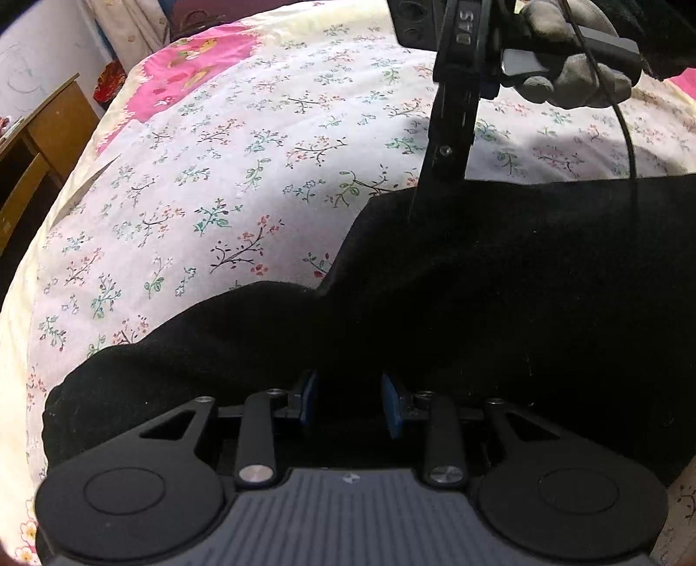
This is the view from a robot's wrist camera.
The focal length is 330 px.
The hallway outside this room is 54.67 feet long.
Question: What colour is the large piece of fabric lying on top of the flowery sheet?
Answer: The fabric is black.

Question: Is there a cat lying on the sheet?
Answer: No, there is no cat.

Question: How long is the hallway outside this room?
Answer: The hallway is 54.67 feet long.

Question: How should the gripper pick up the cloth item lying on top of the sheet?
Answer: Pinch it by an edge and lift it slowly so that it doesn't bunch up or drag the sheet along.

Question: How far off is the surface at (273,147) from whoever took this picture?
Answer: 0.268 m

